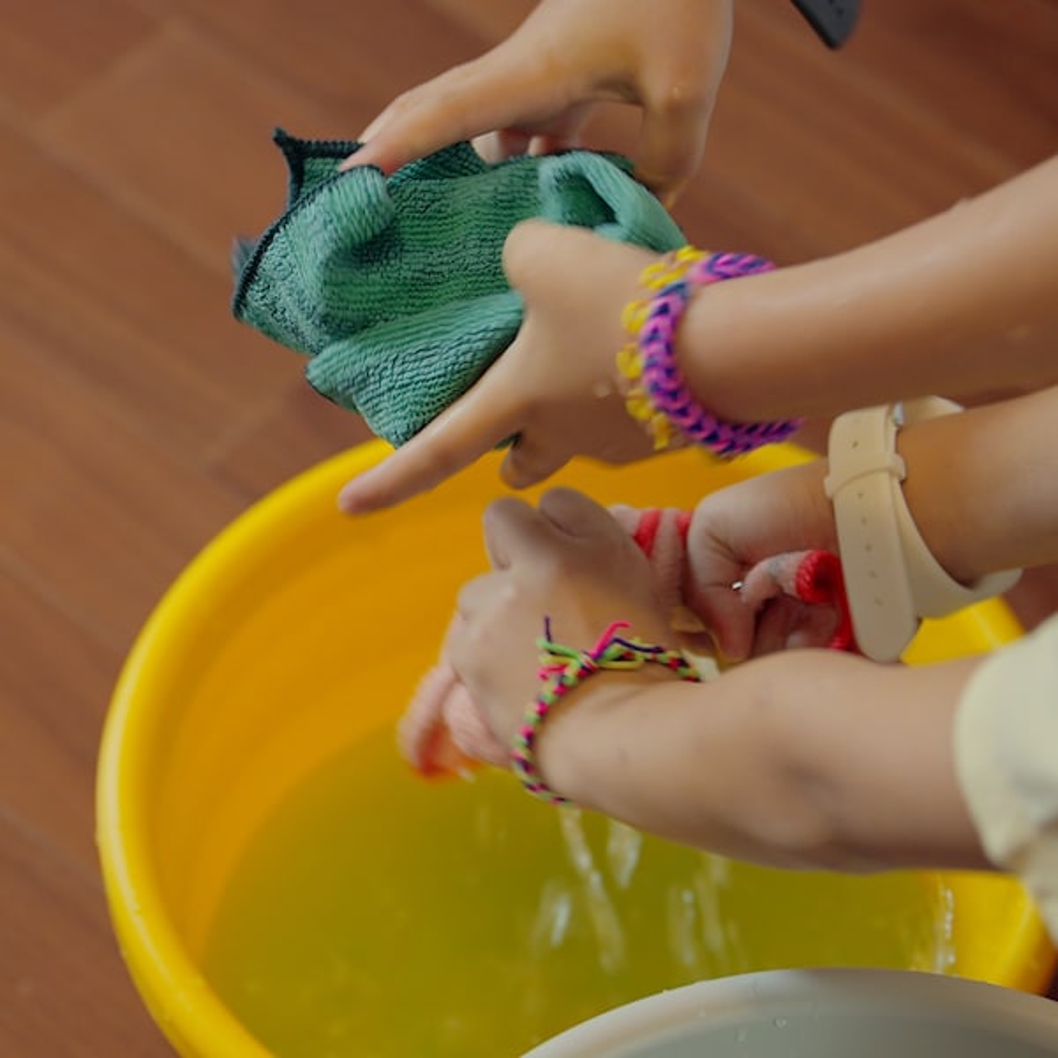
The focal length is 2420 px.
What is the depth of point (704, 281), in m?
0.776
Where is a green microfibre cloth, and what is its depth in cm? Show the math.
Position in the image: (417, 265)
Endpoints: (251, 325), (642, 187)
Span in pixels = √((642 − 251)² + (325 − 187)²) = 415 px
True span ≈ 14.3 cm
Distance from the camera = focal length × true span / span in pixels = 2420 × 14.3 / 415 = 83.4 cm
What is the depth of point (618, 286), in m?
0.776
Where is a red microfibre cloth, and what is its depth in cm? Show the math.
Position in the image: (662, 538)
Endpoints: (397, 739), (827, 552)
Span in pixels = √((827 − 397)² + (739 − 552)²) = 469 px
True span ≈ 17.8 cm
Distance from the camera = focal length × true span / span in pixels = 2420 × 17.8 / 469 = 91.8 cm
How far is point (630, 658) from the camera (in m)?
0.818
